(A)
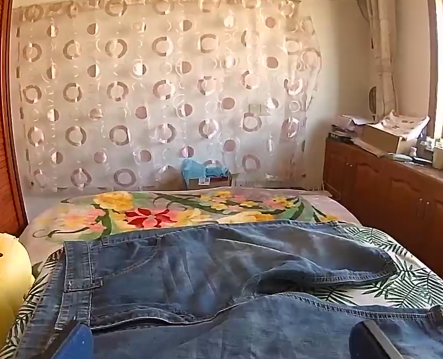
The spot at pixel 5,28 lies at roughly 37.4 in from the camera.
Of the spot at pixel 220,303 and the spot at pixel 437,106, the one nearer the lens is the spot at pixel 220,303.
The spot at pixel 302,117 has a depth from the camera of 88.0 in.
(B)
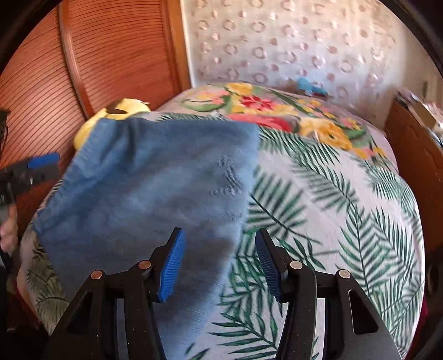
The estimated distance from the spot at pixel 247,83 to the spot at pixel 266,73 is 10.4 in.
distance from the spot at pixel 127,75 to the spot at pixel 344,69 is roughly 72.7 in
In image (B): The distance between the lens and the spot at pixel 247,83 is 67.0 in.
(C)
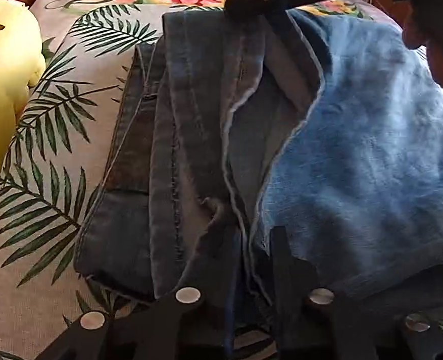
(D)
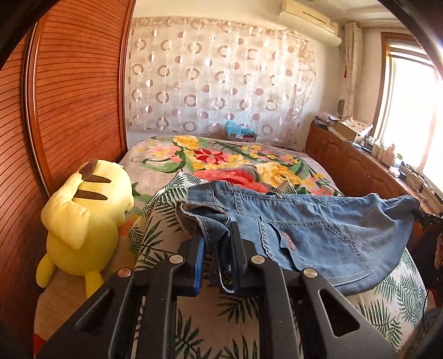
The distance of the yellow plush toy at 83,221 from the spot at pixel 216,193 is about 11.9 in.
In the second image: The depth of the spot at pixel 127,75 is 26.7 in.
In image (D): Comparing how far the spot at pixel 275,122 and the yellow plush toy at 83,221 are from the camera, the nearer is the yellow plush toy at 83,221.
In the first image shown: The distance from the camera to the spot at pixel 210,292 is 14.9 in.
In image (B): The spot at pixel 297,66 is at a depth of 51.6 in.
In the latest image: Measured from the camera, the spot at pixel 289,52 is 54.8 in away.
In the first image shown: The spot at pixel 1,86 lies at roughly 39.1 in from the camera.
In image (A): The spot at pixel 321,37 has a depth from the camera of 84.3 in.
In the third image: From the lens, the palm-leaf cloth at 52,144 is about 7.3 in away.
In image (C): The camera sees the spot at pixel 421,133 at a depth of 7.8 in.
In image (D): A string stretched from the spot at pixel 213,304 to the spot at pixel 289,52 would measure 88.1 in.
